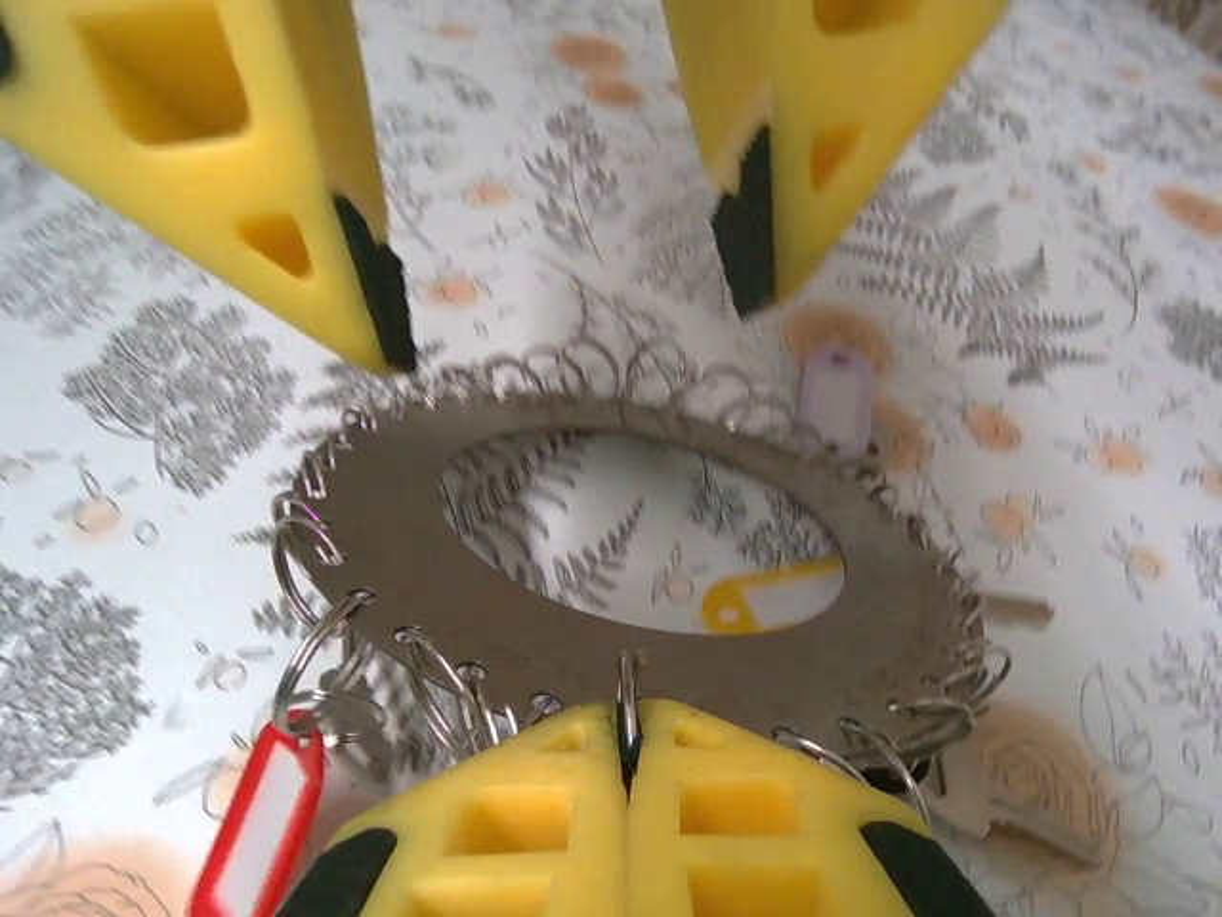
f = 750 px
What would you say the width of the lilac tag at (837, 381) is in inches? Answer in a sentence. That'd be about 0.9 inches.
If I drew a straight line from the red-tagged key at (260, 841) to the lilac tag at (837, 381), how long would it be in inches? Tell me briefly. 7.8 inches or so.
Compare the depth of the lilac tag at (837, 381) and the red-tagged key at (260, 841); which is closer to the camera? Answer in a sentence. The red-tagged key sits closer.
